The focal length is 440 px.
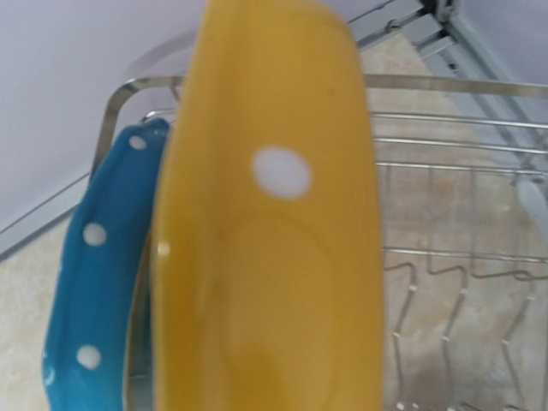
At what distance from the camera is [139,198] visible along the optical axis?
6.44 inches

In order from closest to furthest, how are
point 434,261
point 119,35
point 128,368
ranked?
point 128,368 < point 119,35 < point 434,261

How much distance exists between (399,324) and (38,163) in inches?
12.53

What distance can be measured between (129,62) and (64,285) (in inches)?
8.25

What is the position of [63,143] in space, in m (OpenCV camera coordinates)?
(-0.171, -0.052, 0.341)

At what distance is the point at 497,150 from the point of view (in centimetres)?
31.4

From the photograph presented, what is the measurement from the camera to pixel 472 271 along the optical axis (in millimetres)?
297

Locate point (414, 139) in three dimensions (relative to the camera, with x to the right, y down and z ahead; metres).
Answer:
(0.113, -0.052, 0.330)

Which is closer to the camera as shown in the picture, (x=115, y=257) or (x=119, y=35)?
(x=115, y=257)

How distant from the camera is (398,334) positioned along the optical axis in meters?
0.299

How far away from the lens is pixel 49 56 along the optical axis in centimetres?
25.9

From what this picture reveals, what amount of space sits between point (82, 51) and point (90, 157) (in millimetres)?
127

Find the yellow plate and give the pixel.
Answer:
(270, 257)

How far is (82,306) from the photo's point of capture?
0.452ft

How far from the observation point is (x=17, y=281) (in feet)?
1.229

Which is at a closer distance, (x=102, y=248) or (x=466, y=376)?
(x=102, y=248)

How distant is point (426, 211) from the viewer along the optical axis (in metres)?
0.315

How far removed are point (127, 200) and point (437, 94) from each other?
0.273 meters
